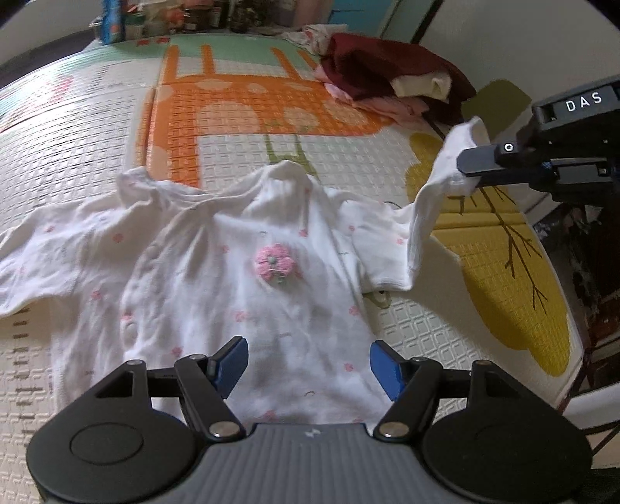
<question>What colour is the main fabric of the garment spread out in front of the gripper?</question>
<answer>White</answer>
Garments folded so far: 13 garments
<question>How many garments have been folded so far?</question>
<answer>13 garments have been folded so far.</answer>
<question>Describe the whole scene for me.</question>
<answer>A small garment with scattered pink marks is spread out on a patterned mat, and a black gripper arm on the right is holding up one of its sleeves. Two black gripper fingers with blue tips reach in from the bottom of the view. A pile of crumpled cloth sits at the far side of the mat, with assorted containers behind it.</answer>
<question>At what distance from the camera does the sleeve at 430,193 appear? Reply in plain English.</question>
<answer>The z-distance from the camera to the sleeve at 430,193 is 0.188m.</answer>
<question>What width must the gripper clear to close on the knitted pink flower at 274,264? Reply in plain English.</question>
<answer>In reality, the knitted pink flower at 274,264 is 0.027m wide.</answer>
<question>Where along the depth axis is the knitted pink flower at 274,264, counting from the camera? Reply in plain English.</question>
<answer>The distance from the camera to the knitted pink flower at 274,264 is 0.205m.</answer>
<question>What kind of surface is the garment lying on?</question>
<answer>It is lying on a light, textured mat printed with colourful cartoon-like pictures.</answer>
